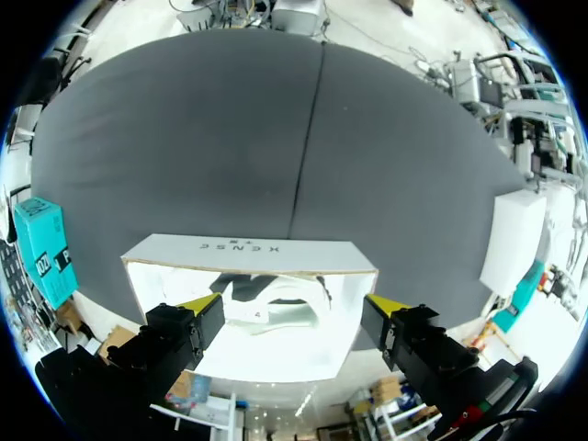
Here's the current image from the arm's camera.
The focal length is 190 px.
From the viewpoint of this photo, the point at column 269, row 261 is 248 mm away.
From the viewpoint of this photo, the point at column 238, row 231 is 311 mm away.
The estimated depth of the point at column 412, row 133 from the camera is 284 mm.
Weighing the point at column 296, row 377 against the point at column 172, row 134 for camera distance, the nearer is the point at column 172, row 134.
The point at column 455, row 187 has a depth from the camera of 324 mm.
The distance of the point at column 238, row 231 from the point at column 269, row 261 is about 94 mm.
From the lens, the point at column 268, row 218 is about 308 mm away.
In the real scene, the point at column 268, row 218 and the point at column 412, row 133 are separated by 305 mm, point to point.
